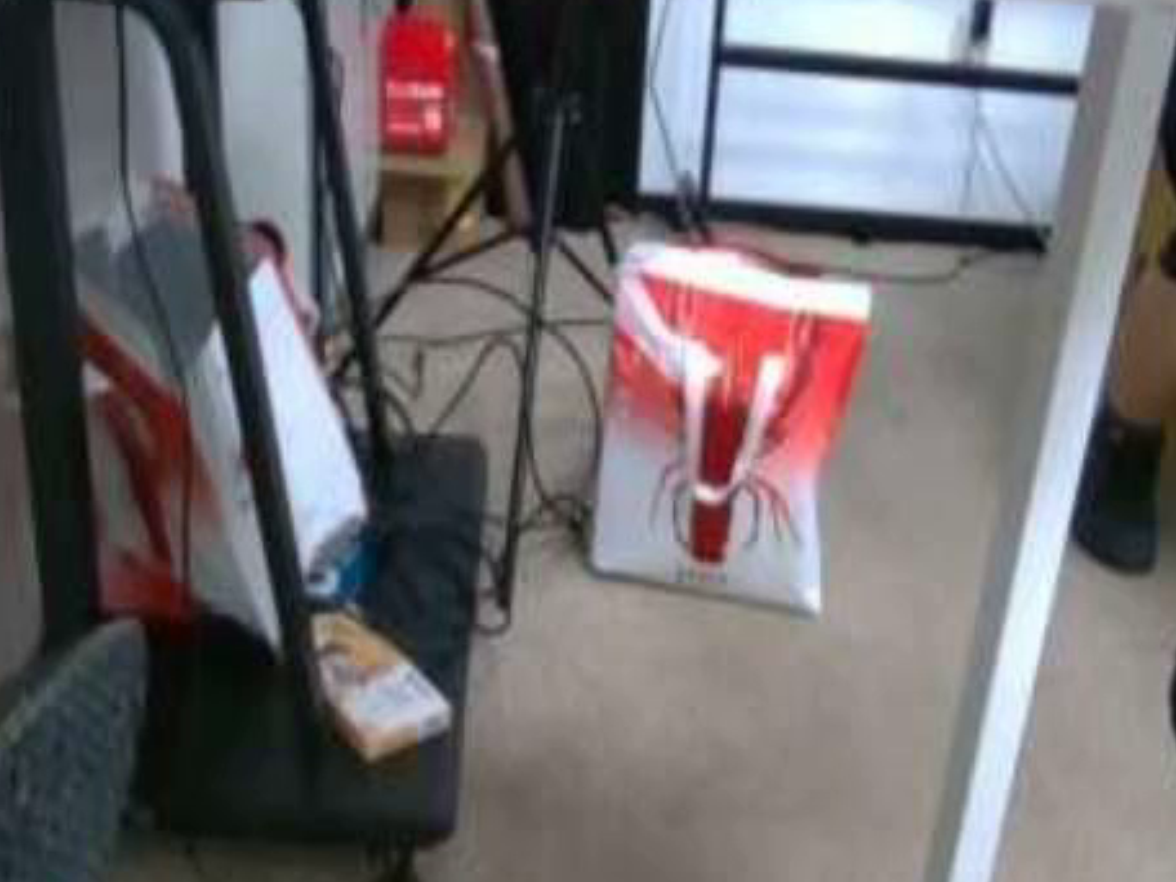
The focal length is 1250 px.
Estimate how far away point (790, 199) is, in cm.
291.9
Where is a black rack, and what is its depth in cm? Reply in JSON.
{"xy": [880, 225], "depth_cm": 292.8}
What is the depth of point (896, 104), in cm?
281.7
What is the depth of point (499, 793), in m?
1.238
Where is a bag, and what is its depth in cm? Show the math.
Position in the image: (736, 354)
Endpoints: (606, 405), (830, 442)
Span in pixels = sqrt((830 - 606)^2 + (442 - 405)^2) = 227 px
True span ≈ 27.2 cm
Depth = focal length * true span / span in pixels = 1250 * 27.2 / 227 = 149.8 cm
